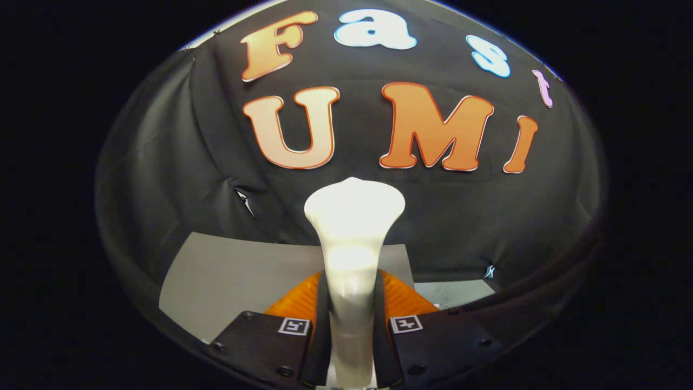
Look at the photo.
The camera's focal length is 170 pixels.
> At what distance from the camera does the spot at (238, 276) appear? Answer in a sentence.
The range from the camera to the spot at (238, 276) is 0.231 m.
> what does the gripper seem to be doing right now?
holding a smooth white object
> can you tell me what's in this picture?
a fisheye view of a gripper with orange fingers and a smooth white object between them, facing a black backdrop with colourful letters spelling "fast umi".
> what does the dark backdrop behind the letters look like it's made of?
black fabric or sheeting
